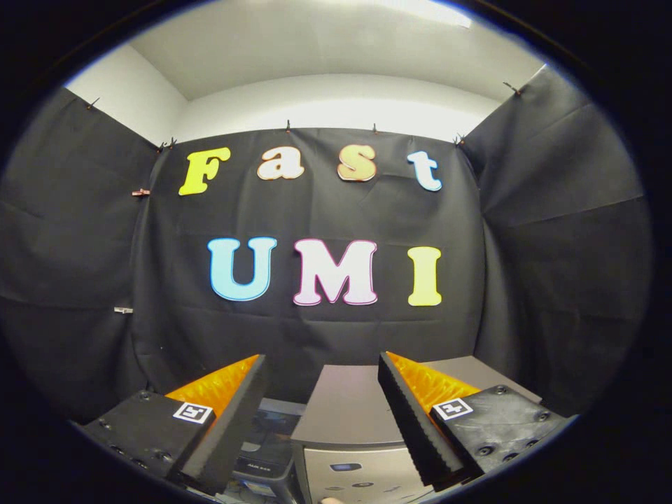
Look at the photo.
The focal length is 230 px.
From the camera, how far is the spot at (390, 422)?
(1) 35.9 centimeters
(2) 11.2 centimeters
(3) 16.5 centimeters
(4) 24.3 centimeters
(4)
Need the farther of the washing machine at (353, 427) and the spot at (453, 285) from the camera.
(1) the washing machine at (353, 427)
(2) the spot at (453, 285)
(2)
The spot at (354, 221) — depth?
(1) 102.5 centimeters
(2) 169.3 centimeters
(1)
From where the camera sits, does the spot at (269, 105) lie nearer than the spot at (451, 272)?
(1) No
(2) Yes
(1)
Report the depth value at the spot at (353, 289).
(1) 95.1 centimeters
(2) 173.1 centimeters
(1)
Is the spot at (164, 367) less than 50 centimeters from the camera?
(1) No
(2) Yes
(1)
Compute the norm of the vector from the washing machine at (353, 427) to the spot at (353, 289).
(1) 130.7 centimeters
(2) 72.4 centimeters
(2)
